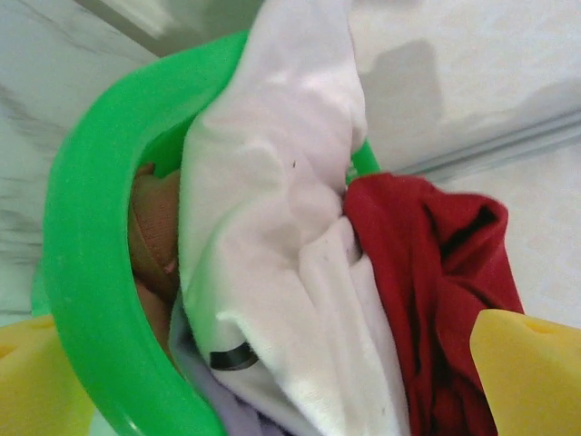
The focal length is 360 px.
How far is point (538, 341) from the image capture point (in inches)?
2.85

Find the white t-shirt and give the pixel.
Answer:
[273,228]

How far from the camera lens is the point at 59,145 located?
0.171 meters

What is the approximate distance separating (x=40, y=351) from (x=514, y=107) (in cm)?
51.3

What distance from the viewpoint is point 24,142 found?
0.520ft

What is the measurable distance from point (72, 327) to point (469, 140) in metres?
0.549

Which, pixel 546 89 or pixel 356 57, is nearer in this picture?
pixel 356 57

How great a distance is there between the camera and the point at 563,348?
7.0 cm

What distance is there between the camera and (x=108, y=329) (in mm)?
81

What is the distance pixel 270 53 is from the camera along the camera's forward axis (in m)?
0.165

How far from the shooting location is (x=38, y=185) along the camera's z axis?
15.8 centimetres

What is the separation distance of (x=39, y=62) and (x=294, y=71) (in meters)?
0.127

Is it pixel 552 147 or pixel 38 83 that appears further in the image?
pixel 552 147

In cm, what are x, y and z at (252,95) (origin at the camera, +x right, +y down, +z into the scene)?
(-1.6, -5.3, 15.6)

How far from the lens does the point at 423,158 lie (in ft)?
1.803

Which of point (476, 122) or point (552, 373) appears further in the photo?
point (476, 122)

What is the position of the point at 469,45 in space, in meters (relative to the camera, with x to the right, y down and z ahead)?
(0.158, -0.149, 0.307)

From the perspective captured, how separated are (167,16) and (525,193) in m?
0.522
